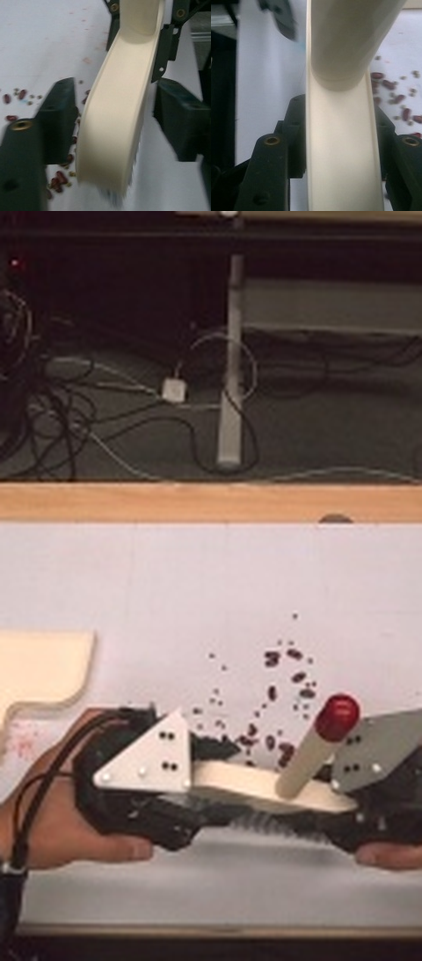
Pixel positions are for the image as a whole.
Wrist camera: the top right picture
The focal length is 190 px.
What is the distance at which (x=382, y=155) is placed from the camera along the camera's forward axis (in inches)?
3.05

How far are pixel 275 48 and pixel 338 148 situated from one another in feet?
0.644

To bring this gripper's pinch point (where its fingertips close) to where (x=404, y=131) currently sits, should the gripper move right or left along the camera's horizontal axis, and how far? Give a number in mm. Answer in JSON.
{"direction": "right", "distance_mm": 83}

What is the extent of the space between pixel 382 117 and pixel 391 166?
2.3cm

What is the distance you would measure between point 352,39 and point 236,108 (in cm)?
16.3

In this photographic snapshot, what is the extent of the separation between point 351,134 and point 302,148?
0.068ft

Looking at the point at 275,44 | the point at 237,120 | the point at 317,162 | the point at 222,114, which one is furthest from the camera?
the point at 275,44

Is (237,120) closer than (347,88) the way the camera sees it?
No

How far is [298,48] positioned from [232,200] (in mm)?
208

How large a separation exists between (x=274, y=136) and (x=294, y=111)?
21mm

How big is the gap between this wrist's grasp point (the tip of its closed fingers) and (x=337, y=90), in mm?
28

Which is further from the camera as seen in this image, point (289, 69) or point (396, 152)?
point (289, 69)

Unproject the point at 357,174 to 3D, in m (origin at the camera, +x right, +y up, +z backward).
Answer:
(0.015, -0.026, -0.071)

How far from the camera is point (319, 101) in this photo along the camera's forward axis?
0.086m

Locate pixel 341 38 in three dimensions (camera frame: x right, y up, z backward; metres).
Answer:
(0.009, 0.024, -0.068)

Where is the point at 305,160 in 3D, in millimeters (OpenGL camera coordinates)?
(-5, -23, -79)

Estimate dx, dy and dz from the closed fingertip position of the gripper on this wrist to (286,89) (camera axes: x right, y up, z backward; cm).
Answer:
(-4.2, 2.5, -10.0)

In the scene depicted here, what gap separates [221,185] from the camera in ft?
0.197

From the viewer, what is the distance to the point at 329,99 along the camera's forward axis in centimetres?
8.6

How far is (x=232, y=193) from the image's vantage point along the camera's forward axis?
0.064 metres

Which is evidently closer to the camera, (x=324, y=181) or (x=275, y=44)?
(x=324, y=181)

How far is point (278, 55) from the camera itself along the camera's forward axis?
235 millimetres

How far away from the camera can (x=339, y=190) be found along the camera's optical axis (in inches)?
2.70

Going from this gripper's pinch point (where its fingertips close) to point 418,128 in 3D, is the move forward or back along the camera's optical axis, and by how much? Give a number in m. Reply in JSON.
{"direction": "forward", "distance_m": 0.087}

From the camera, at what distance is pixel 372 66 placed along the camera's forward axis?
23.7cm

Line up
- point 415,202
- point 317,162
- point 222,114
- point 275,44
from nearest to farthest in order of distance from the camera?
1. point 415,202
2. point 317,162
3. point 222,114
4. point 275,44

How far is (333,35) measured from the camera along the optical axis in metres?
0.068
